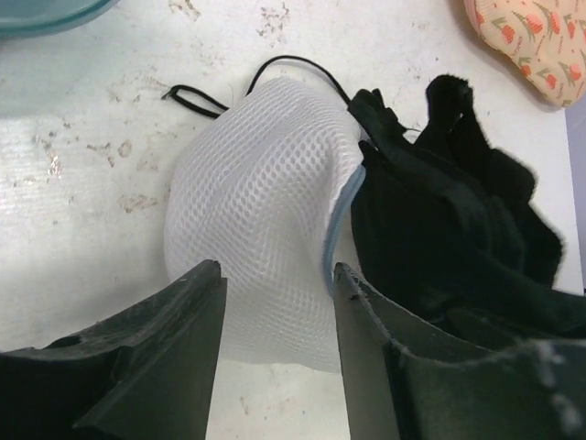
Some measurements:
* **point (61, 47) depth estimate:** 217 mm
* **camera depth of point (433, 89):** 213 mm
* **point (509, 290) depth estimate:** 165 mm
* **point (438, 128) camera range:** 209 mm
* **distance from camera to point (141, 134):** 240 mm
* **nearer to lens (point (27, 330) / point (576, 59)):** point (27, 330)
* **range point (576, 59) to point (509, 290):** 511 mm
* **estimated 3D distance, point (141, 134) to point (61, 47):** 61 mm
